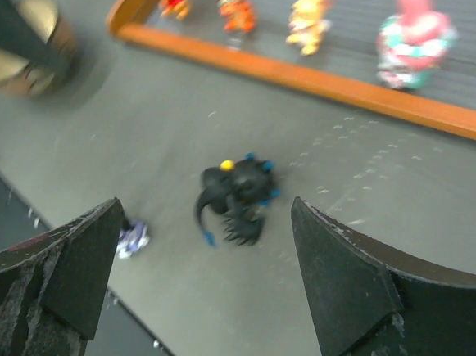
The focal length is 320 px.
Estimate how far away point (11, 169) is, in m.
0.385
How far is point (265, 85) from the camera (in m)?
0.319
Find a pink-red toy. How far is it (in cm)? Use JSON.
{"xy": [417, 36], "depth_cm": 20.8}
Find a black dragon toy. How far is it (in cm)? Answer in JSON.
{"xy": [239, 188], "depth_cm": 25.6}
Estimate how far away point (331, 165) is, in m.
0.271
